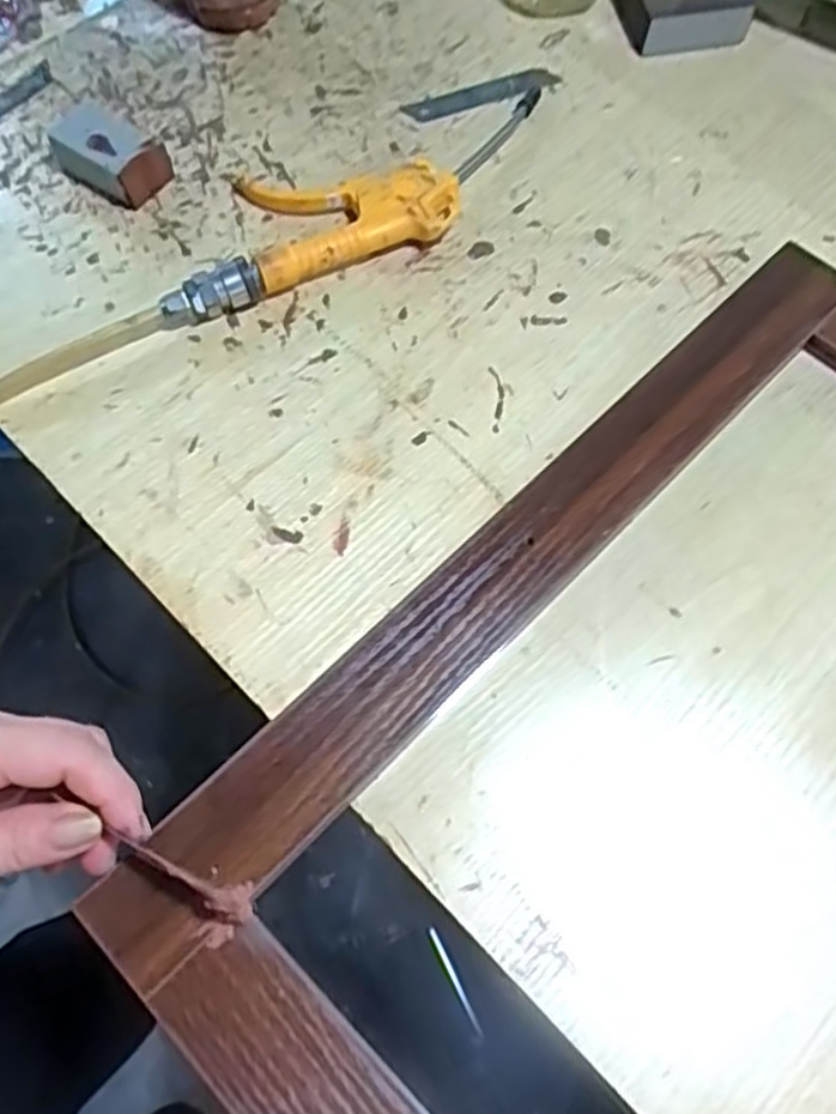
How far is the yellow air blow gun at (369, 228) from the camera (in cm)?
48.0
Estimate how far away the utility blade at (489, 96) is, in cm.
53.5
